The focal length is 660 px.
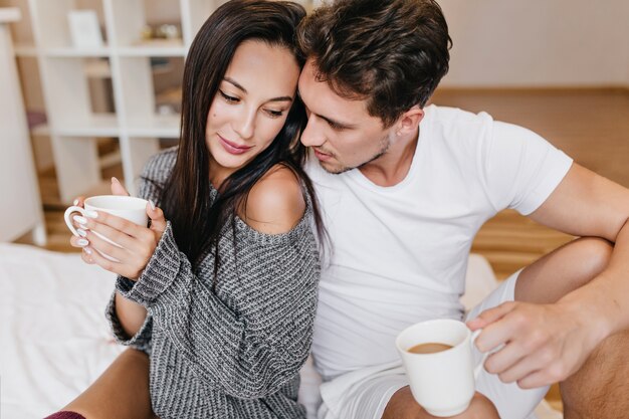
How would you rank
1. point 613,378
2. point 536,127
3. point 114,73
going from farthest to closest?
point 536,127 > point 114,73 > point 613,378

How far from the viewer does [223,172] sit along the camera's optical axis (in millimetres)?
1283

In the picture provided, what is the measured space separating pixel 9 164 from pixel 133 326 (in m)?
1.87

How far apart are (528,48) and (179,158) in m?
6.44

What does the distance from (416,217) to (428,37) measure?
0.34m

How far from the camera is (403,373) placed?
1.29m

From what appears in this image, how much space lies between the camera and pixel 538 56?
6977 mm

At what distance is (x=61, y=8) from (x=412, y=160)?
2.57 meters

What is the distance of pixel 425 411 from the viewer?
0.95m

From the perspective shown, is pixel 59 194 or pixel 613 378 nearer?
pixel 613 378

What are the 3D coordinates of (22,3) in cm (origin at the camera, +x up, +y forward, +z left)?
(128, 413, 182)

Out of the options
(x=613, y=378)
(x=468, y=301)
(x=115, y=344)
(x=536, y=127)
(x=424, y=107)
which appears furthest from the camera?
(x=536, y=127)

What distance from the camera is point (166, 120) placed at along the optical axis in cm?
327

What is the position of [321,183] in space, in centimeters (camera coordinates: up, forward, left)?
(5, 128, -1)

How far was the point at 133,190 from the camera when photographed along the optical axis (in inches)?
119

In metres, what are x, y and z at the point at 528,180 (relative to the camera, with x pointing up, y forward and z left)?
(0.05, 1.24, -0.40)

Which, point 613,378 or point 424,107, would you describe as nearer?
point 613,378

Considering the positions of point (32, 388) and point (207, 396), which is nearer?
point (207, 396)

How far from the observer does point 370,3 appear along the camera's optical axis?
1144 millimetres

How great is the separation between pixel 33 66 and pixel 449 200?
3709 millimetres

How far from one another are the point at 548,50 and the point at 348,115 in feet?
21.0

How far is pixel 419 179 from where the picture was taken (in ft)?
4.18

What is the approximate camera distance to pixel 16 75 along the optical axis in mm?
2875
